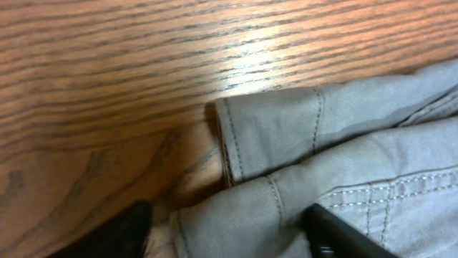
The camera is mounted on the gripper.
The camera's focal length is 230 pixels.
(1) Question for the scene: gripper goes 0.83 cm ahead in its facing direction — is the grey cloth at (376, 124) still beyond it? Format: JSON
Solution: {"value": true}
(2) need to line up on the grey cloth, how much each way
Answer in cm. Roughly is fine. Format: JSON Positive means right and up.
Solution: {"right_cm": 6, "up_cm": 3}
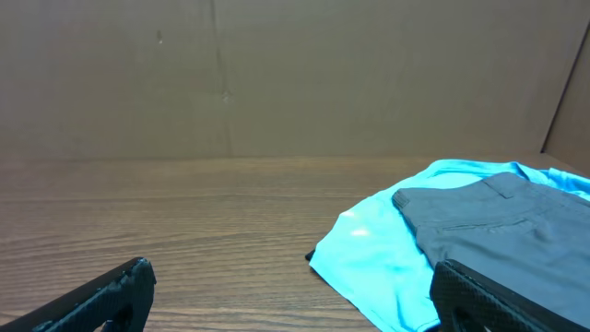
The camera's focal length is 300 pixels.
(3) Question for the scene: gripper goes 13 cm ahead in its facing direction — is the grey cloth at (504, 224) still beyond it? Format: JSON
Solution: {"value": true}
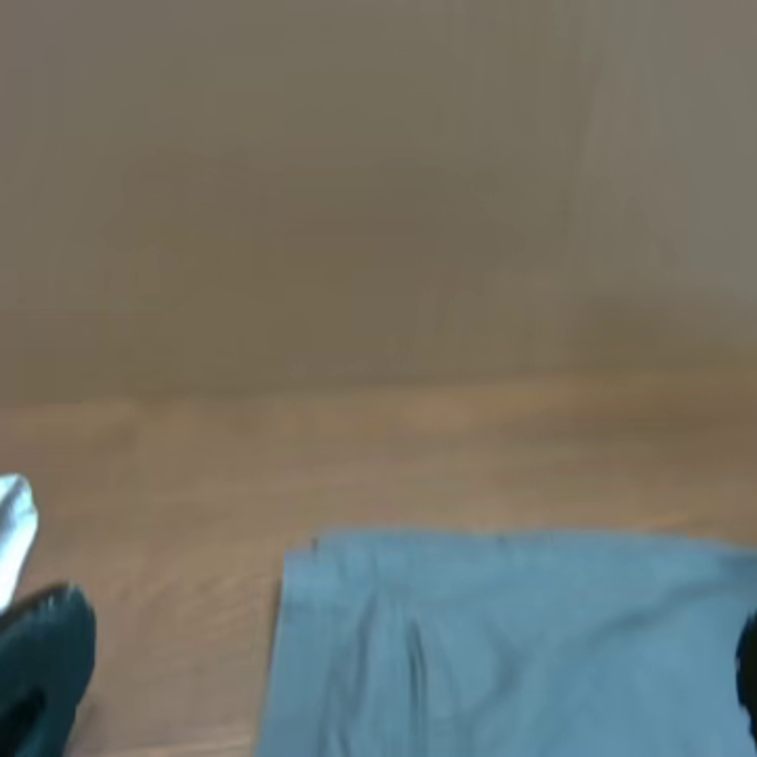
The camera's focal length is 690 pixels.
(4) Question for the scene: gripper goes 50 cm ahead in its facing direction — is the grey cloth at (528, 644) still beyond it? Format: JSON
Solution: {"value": false}
